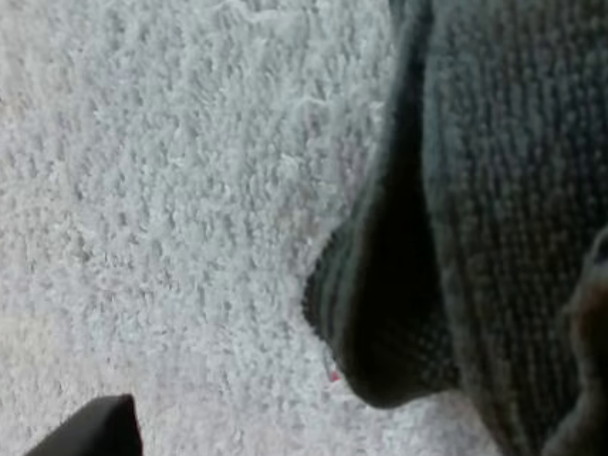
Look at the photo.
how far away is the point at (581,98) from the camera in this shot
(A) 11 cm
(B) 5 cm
A
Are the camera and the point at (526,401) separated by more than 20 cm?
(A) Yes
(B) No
B
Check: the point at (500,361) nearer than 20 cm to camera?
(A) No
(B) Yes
B
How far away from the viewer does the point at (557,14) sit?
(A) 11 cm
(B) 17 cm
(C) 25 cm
A
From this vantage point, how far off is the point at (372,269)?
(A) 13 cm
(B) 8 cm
A
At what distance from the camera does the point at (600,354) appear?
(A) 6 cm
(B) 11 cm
B
